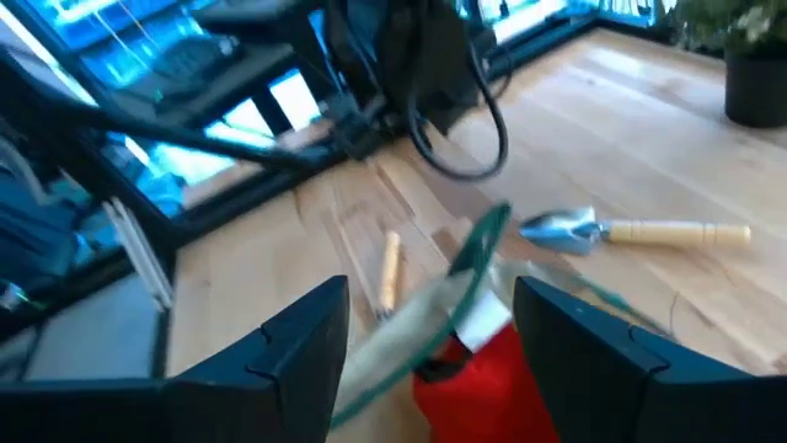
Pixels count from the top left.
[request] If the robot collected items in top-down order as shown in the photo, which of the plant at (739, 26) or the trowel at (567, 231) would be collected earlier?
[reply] The plant
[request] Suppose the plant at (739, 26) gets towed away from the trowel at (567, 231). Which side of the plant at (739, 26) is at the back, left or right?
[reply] Left
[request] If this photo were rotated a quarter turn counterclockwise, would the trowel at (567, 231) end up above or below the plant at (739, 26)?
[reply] Below
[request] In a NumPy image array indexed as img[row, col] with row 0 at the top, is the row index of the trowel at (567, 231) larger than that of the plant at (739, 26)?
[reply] Yes
